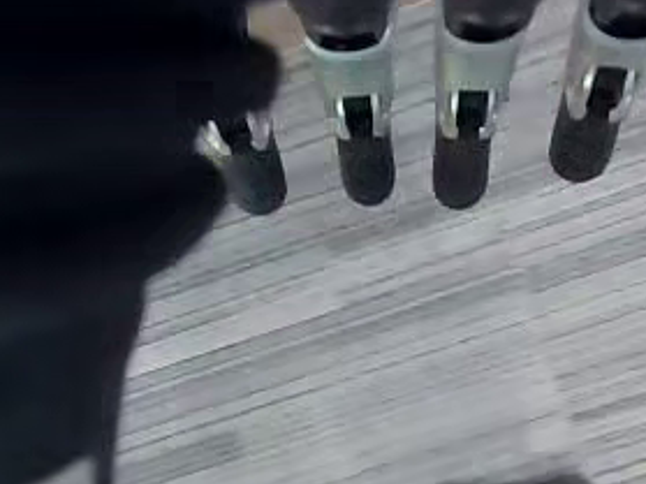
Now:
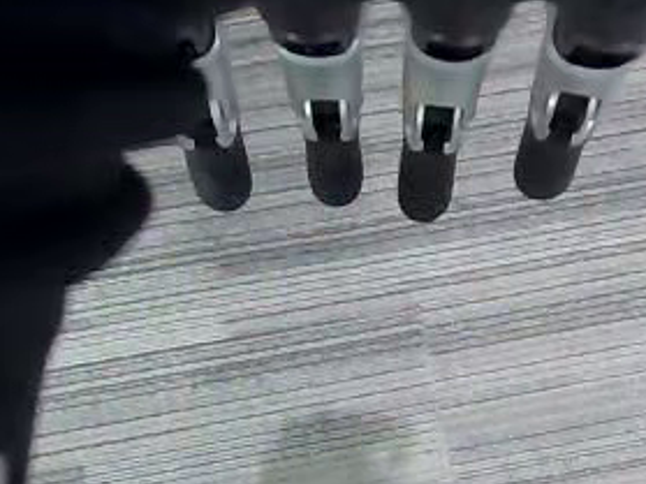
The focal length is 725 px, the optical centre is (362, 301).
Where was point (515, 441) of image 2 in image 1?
[620, 360]
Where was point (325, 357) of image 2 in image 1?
[433, 307]
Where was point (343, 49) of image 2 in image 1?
on the gripper
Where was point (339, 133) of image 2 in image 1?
on the gripper
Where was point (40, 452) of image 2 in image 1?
[201, 420]
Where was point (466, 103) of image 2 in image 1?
moved
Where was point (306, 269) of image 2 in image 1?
[406, 234]
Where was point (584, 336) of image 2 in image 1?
out of view
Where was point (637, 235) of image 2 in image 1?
out of view
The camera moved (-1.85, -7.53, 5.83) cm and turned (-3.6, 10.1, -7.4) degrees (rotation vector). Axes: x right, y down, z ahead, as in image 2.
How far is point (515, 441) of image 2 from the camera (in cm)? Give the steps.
In image 1: (620, 360)
Lens distortion: small
Without the rotation = (620, 360) rotated by (3.6, -10.1, 7.4) degrees = (476, 336)
Shift in y = 336 - 441 = -105 px
Pixels from centre = 336 - 301 = 35 px
Depth = (focal length * move down - pixels from centre * move ahead) / shift = (725 * (-7.53) - 35 * 5.83) / (-105) = (-5459.25 - 204.05) / (-105) = -5663.3 / (-105) = 53.9 cm
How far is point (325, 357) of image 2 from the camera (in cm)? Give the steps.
In image 1: (433, 307)
Lens distortion: small
Without the rotation = (433, 307) rotated by (3.6, -10.1, 7.4) degrees = (307, 262)
Shift in y = 262 - 357 = -95 px
Pixels from centre = 262 - 301 = -39 px
Depth = (focal length * move down - pixels from centre * move ahead) / shift = (725 * (-7.53) - (-39) * 5.83) / (-95) = (-5459.25 - (-227.37)) / (-95) = -5231.88 / (-95) = 55.1 cm
